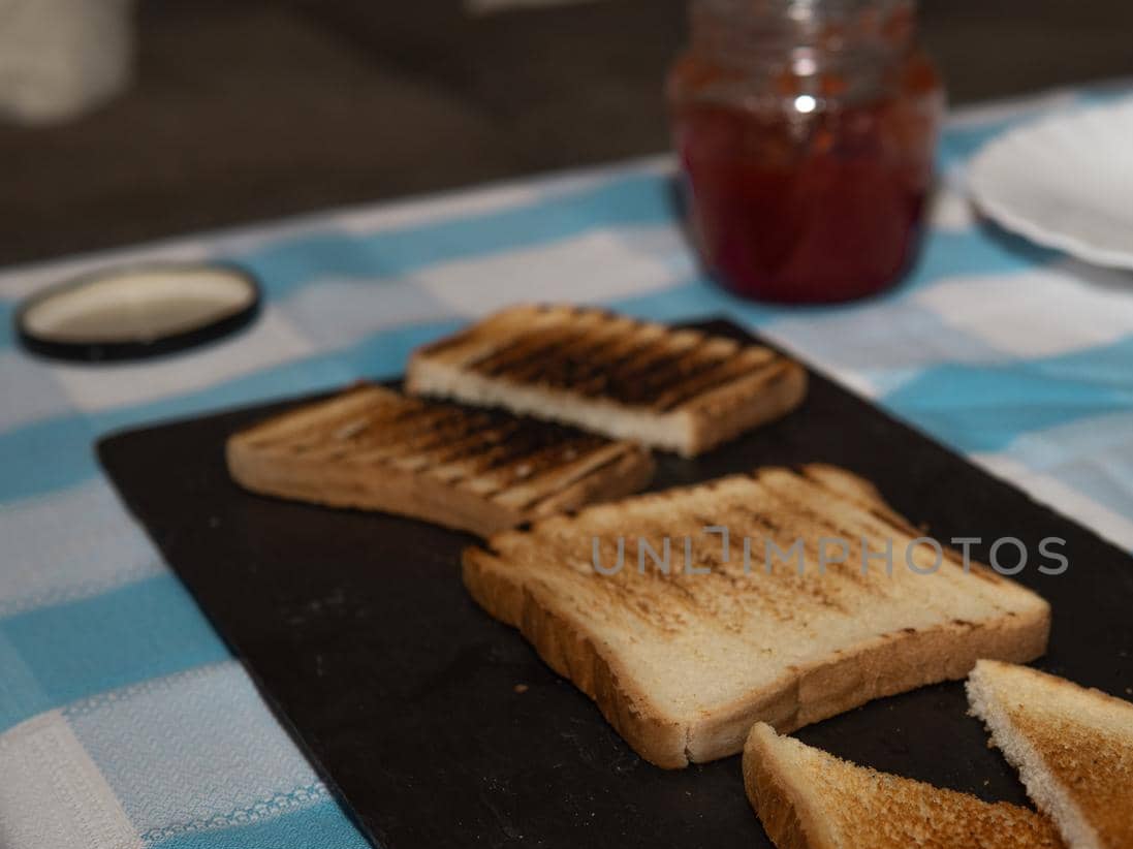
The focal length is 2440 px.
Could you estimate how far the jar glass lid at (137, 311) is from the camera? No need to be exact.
69 centimeters
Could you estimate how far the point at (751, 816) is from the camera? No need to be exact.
48 centimeters
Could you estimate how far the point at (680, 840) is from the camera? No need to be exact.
47 centimeters
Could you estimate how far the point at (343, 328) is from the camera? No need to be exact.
69 centimeters
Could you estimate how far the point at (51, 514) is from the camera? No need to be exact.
59 centimeters
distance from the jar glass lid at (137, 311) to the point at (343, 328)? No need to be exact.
6 centimeters
